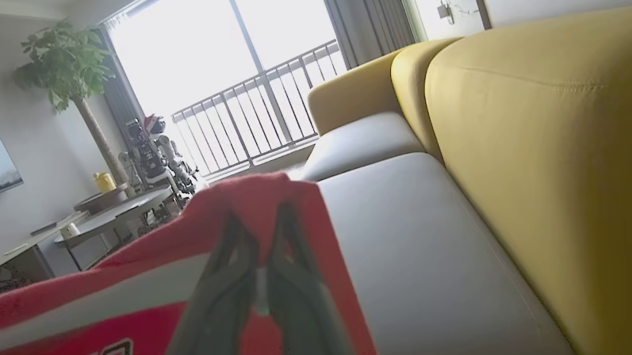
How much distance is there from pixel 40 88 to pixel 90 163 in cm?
71.8

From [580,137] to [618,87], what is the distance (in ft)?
0.181

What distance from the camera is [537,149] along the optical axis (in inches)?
19.66

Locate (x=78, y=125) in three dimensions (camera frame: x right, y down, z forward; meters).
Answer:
(-2.016, -0.432, 3.073)

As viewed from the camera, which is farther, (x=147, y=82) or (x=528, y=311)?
(x=147, y=82)

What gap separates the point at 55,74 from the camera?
2653 millimetres

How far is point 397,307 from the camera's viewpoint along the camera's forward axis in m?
0.697

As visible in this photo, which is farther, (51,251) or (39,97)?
(39,97)

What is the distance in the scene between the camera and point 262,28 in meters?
3.321

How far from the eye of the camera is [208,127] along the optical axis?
363.6 cm

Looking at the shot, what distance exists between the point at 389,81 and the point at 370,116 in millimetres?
244

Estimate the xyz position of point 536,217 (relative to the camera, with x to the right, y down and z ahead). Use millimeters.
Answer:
(283, 51, 558)

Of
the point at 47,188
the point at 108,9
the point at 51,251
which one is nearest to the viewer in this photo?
the point at 51,251

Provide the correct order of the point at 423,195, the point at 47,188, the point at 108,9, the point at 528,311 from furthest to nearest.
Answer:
the point at 108,9 → the point at 47,188 → the point at 423,195 → the point at 528,311

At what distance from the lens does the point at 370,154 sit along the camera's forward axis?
166.2cm

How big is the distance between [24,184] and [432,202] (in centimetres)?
272.9

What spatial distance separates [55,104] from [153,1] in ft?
4.238

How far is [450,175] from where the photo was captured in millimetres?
1286

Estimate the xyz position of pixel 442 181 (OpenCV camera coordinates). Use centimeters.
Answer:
(34.8, 0.8, 116.7)

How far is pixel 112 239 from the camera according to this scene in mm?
2826

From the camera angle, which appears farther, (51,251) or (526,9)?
(51,251)

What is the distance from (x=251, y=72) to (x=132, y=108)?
119.4 cm

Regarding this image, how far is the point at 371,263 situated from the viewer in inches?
33.34
